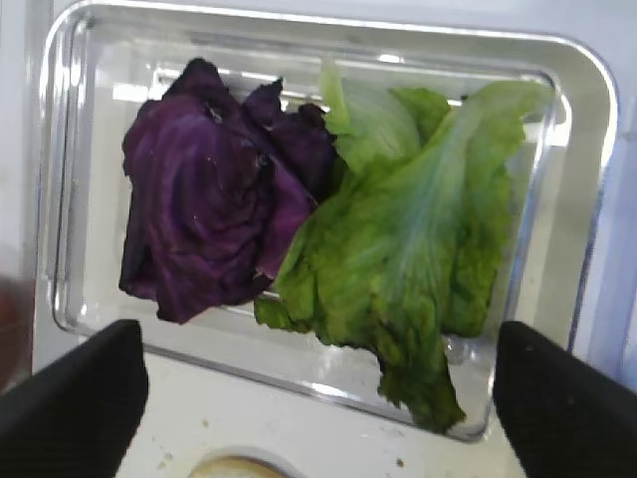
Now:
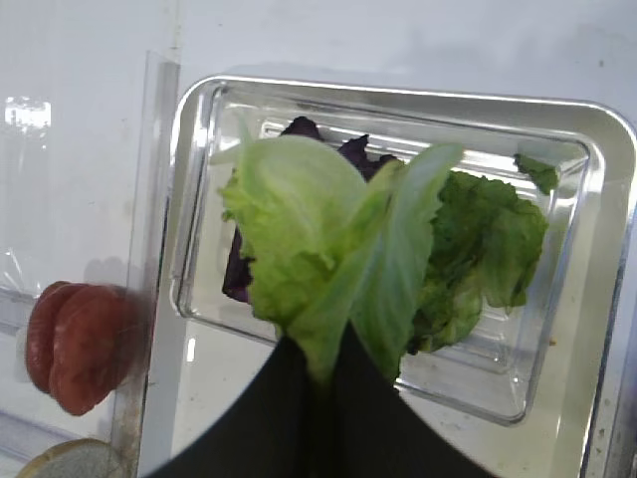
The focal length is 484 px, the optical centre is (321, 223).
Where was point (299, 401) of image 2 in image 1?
on the gripper
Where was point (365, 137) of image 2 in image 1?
[279, 83]
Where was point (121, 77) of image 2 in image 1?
out of view
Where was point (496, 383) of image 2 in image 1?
hidden
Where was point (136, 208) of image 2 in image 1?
[8, 180]
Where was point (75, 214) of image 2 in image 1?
out of view
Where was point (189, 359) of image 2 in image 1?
hidden
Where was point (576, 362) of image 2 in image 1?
hidden
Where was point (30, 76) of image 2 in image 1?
out of view
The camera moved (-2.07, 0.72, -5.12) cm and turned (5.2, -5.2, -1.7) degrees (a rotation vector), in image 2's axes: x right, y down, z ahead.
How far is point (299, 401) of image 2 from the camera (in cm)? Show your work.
Match in image 1: it moves with the camera, so can't triangulate
Depth ≈ 8.1 cm
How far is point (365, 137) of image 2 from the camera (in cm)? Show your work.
Match in image 1: (279, 83)
Lens distortion: small
Corrected for the turn = (279, 83) rotated by (-5.2, 5.2, 1.7) degrees = (327, 129)
Disparity in x = 327 - 365 = -38 px
Pixels from centre = 327 - 321 = 6 px
Depth = (focal length · move right - pixels from centre · move ahead) / disparity = (484 · (-2.07) - 6 · (-5.12)) / (-38) = (-1001.88 - (-30.72)) / (-38) = -971.16 / (-38) = 25.6 cm
